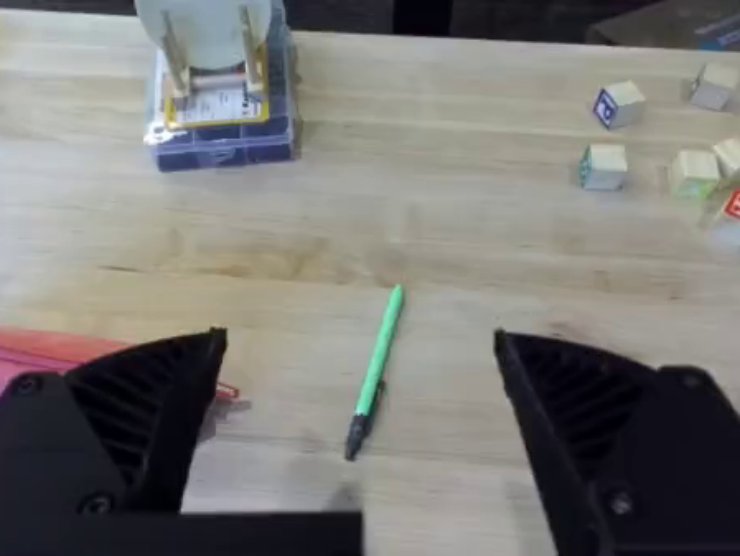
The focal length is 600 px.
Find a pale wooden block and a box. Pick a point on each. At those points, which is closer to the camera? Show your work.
Pale wooden block: at (620, 98), depth ≈ 56.5 cm
Box: at (674, 23), depth ≈ 181.8 cm
Compare the depths: 56.5 < 181.8
Closer to the camera: pale wooden block
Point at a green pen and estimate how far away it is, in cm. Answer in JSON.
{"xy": [374, 372], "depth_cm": 45.4}
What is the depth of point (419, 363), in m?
0.47
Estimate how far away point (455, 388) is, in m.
0.46
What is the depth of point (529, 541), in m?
0.40
